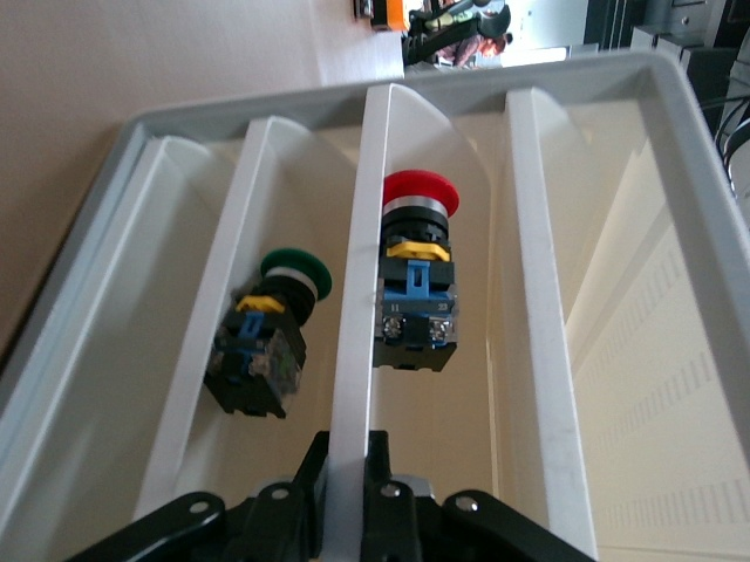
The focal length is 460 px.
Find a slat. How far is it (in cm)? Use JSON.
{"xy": [347, 487], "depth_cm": 13.0}
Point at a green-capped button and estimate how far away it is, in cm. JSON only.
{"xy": [266, 340], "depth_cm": 18.5}
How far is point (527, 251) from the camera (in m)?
0.17
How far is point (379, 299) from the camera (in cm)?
16.5
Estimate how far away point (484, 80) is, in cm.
21.8
